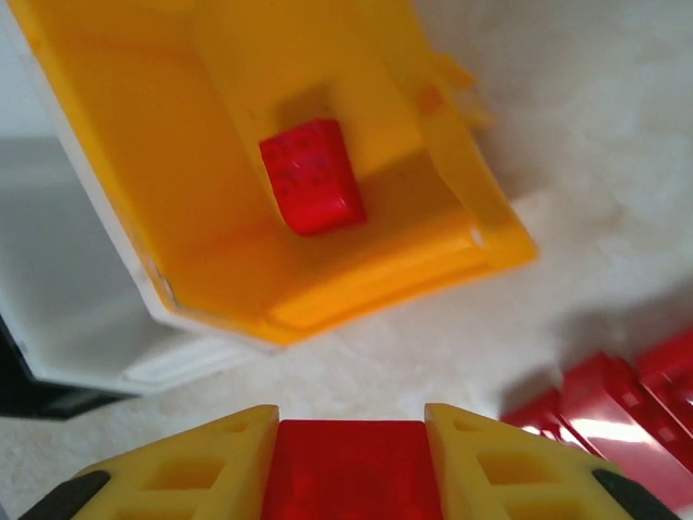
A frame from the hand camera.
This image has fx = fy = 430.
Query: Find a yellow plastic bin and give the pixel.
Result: [130, 164]
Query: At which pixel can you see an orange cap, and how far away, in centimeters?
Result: This photo doesn't show any orange cap.
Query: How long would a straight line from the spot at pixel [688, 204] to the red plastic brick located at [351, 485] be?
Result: Somewhere around 14.9 cm.
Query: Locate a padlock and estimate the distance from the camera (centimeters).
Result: I can't see the padlock here.
